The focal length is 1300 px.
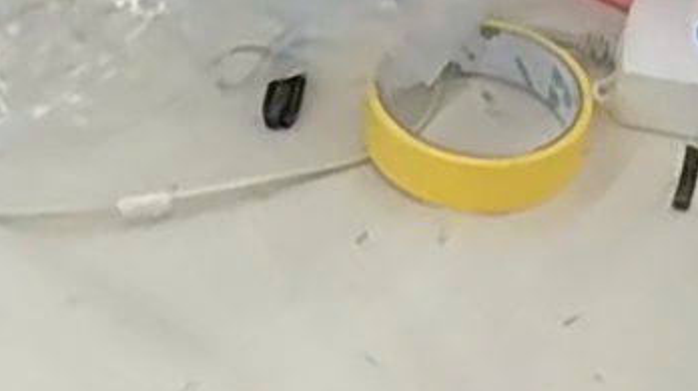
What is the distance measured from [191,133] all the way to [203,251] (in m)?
0.062

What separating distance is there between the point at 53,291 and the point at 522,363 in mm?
158

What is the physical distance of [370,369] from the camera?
0.426 m

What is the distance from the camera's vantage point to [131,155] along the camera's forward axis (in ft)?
1.644

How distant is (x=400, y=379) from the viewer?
42.4cm

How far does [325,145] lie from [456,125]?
0.059m

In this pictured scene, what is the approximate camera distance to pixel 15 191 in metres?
0.488

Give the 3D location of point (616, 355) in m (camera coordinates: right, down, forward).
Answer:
(0.089, 0.053, 0.428)

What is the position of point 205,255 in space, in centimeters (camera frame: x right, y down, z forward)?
(-5.0, 2.1, 46.3)

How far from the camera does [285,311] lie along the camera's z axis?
44.2 centimetres

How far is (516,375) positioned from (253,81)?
6.67 inches

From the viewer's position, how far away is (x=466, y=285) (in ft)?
1.491

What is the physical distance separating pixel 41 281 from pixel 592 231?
0.638ft

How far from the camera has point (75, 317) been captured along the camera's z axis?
440 millimetres

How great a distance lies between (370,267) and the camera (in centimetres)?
46.2

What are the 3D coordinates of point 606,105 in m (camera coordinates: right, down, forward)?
(0.104, -0.036, 0.518)

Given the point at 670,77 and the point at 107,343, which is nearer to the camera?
the point at 107,343

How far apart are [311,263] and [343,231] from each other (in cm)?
2.1

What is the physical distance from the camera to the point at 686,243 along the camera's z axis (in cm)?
46.8

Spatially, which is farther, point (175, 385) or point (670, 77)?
point (670, 77)
